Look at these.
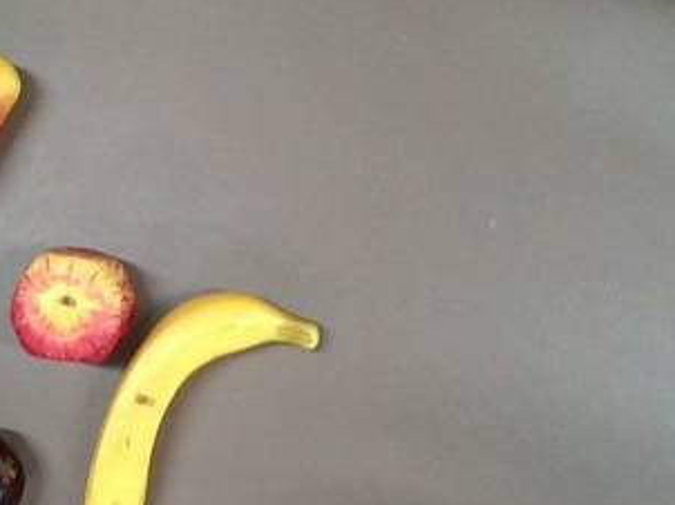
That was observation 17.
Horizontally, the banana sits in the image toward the left.
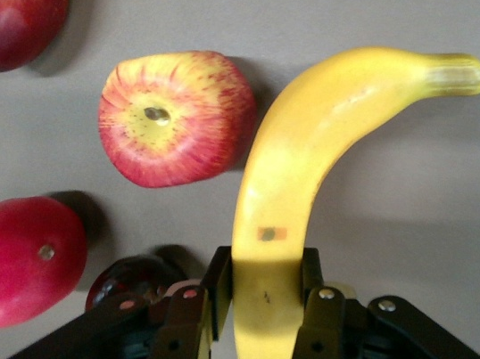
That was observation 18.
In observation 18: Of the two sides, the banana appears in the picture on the right.
